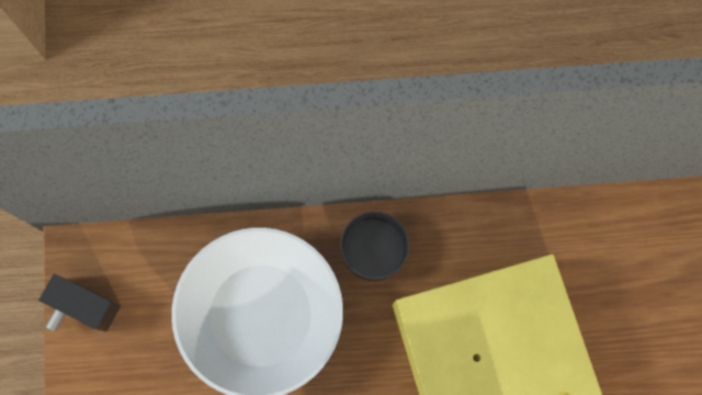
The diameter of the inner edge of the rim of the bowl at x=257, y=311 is 16.9 cm.
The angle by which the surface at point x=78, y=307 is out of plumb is 90 deg.
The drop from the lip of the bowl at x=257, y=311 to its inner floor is 4.4 cm.
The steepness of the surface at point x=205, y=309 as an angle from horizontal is 53 deg.
